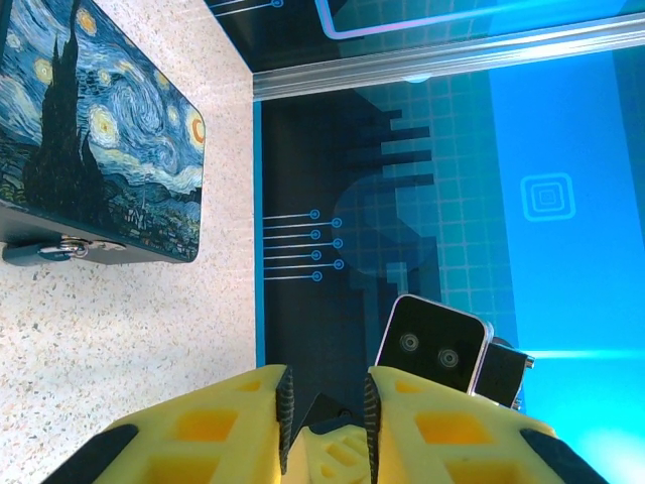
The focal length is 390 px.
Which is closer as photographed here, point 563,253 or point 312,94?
point 563,253

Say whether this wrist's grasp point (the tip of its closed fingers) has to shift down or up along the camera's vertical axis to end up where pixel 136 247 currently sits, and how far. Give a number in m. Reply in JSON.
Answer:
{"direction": "up", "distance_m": 0.030}

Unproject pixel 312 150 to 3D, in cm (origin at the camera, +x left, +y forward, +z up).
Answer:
(1.7, 72.6, 16.7)

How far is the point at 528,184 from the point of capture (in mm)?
639

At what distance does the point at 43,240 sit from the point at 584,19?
78.6cm

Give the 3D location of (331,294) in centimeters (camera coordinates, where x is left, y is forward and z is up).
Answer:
(-1.5, 68.0, -9.3)

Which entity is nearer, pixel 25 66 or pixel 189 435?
pixel 189 435

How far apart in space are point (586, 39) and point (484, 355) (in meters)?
0.689

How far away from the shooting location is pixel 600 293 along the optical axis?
0.593 metres

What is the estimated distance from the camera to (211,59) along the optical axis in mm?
533

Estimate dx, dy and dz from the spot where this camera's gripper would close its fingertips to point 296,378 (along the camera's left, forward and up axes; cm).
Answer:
(4.5, 57.6, -20.0)

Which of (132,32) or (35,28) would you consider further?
(132,32)

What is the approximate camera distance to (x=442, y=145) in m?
0.678

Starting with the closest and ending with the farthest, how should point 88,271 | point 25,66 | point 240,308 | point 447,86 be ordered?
1. point 25,66
2. point 88,271
3. point 240,308
4. point 447,86

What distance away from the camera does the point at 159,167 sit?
0.879 feet

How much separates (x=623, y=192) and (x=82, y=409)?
2.458 ft

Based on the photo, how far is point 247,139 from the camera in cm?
65.0

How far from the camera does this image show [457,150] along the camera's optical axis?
2.204 ft

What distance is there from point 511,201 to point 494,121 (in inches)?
5.56

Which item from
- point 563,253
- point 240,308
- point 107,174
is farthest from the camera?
point 563,253

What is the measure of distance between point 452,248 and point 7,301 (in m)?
0.582

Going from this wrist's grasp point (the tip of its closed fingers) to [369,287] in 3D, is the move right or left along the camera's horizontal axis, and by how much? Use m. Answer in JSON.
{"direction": "right", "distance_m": 0.079}

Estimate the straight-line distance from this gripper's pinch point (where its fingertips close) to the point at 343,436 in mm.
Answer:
51

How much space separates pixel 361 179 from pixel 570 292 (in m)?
0.381

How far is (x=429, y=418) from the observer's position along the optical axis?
6.9cm

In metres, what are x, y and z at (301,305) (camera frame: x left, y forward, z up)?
(0.036, 0.687, -0.111)

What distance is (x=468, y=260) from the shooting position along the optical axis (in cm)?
64.2
